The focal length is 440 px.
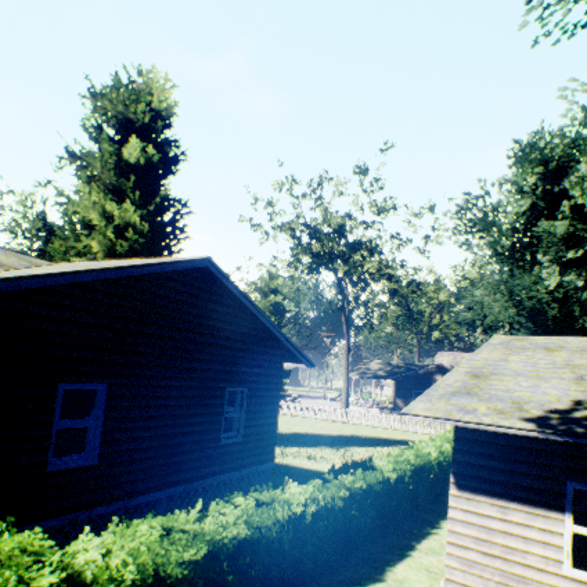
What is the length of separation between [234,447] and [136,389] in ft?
13.9

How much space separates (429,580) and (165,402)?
7.11 meters

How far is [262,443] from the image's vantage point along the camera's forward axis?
1404cm

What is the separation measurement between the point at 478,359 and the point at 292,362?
22.2 feet

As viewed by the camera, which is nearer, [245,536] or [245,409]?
[245,536]

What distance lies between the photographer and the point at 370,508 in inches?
407

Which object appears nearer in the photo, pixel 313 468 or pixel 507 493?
pixel 507 493

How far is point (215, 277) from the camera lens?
11483mm

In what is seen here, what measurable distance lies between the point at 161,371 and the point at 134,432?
4.84 feet

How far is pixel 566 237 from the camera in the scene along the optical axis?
753 inches

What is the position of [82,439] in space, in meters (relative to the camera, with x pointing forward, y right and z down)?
(16.35, -7.81, 5.46)

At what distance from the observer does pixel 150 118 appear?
26139 mm

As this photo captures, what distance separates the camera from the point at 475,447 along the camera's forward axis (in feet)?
27.7

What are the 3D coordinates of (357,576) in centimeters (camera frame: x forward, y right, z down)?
(873, 135, 599)

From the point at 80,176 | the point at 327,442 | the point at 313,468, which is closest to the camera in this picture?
the point at 313,468

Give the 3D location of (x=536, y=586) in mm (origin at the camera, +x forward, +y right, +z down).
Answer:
(7269, 4376, 5275)

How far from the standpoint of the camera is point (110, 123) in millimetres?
25468

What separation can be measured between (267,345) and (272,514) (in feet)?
23.7

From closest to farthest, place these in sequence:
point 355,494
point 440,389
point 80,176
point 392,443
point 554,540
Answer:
1. point 554,540
2. point 440,389
3. point 355,494
4. point 80,176
5. point 392,443

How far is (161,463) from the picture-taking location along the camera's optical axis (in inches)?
404

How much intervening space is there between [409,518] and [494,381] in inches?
248

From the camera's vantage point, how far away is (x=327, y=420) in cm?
4157

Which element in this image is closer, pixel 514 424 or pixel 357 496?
pixel 514 424
